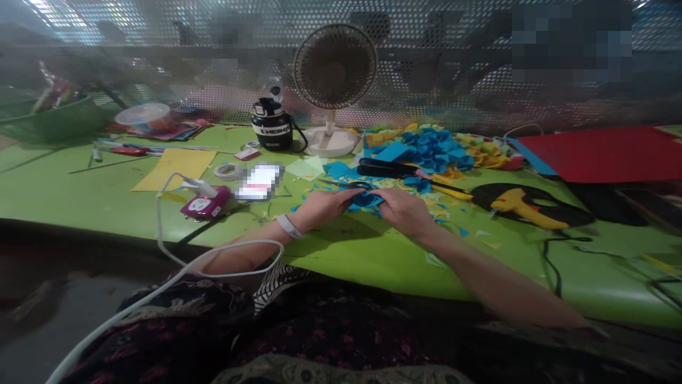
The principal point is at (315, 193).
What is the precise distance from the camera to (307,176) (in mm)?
453

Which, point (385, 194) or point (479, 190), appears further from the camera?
point (479, 190)

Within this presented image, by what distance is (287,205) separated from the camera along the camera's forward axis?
0.382 meters

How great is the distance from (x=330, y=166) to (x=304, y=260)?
12.94 inches

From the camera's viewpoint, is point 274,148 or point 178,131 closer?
point 274,148

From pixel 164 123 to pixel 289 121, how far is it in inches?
18.61

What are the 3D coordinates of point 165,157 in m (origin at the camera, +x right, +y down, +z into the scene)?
(-0.452, -0.145, 0.500)

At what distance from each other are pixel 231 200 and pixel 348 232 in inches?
11.11

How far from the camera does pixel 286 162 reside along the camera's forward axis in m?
0.493

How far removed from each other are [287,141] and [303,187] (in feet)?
0.716

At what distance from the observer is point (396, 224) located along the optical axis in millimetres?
264

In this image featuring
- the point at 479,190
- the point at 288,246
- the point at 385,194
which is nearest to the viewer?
the point at 385,194

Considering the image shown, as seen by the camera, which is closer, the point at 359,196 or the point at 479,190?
the point at 359,196

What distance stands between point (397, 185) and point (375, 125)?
1.121ft

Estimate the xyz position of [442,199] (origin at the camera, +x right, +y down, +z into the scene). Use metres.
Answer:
(0.304, 0.017, 0.395)

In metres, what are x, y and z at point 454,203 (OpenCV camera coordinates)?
(0.322, 0.029, 0.383)

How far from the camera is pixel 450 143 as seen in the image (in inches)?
17.93

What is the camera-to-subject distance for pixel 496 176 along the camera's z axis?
1.449ft

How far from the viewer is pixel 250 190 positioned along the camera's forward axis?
0.405 m

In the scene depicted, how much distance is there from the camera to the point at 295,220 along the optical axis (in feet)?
0.922

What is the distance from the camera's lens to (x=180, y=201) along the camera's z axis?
23.8cm

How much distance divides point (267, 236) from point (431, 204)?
14.36 inches

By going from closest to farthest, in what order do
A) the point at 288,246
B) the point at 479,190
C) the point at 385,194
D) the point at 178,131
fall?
the point at 385,194 < the point at 288,246 < the point at 479,190 < the point at 178,131
